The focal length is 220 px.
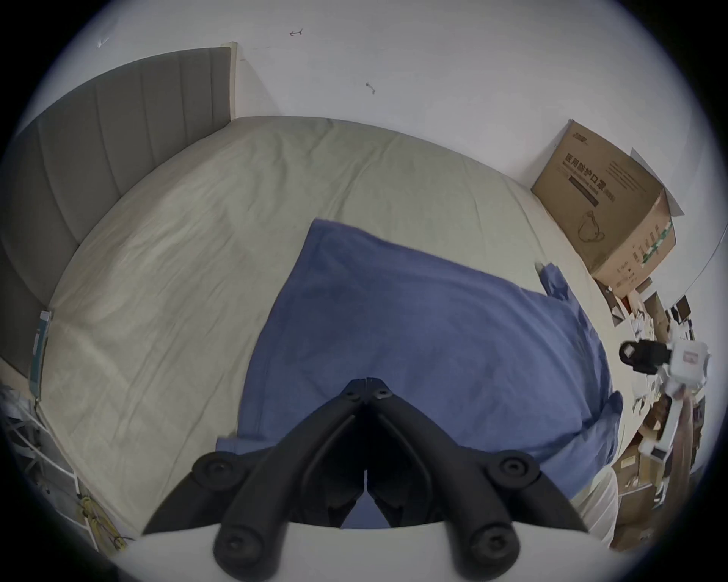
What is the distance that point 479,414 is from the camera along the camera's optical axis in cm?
18.4

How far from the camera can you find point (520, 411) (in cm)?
19.1

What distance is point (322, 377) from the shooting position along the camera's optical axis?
177 mm

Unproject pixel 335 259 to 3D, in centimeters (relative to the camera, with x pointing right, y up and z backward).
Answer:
(-3.4, 3.9, -25.5)

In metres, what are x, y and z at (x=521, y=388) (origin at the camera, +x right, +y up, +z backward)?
(0.200, -0.123, -0.209)

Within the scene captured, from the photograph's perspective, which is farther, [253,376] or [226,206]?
[226,206]

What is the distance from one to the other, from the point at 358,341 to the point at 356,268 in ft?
0.300

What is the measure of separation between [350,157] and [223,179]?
0.960ft

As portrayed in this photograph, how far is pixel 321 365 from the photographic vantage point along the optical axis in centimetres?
18.3

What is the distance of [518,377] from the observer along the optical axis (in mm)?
217

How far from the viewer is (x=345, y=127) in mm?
621

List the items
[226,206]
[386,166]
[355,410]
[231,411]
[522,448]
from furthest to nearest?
[386,166], [226,206], [522,448], [231,411], [355,410]

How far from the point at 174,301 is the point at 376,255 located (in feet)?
0.826

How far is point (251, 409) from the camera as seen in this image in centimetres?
14.7

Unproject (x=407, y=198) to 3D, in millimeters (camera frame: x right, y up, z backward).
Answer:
(81, 178, -381)

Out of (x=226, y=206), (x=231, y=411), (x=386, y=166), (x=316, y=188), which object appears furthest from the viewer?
(x=386, y=166)

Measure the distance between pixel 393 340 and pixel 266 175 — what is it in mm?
369

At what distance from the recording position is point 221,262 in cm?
22.2

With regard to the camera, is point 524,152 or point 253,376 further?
point 524,152

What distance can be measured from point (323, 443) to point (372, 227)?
11.30 inches

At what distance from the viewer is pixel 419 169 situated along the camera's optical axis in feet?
1.625

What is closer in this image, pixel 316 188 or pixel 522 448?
pixel 522 448

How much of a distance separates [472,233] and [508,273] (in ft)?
0.333
